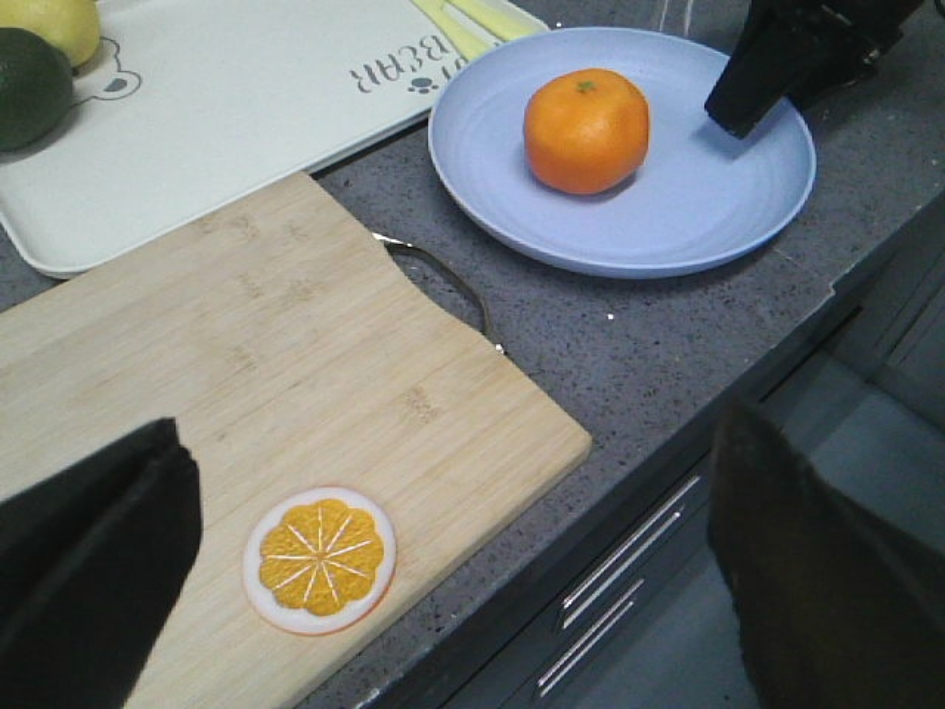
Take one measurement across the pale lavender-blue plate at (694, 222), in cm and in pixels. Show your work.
Physical size ≈ 22.1 cm
Edges: (429, 134), (815, 172)
Size in pixels = √((815 - 429)² + (172 - 134)²) = 388 px
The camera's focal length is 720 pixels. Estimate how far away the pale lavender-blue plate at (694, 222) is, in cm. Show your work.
Depth = focal length × physical size / size in pixels = 720 × 22.1 / 388 = 41.0 cm
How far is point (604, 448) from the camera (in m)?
0.332
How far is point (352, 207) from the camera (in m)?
0.436
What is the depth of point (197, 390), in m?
0.332
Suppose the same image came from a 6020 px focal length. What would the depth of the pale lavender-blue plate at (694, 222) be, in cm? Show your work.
Depth = focal length × physical size / size in pixels = 6020 × 22.1 / 388 = 342.9 cm
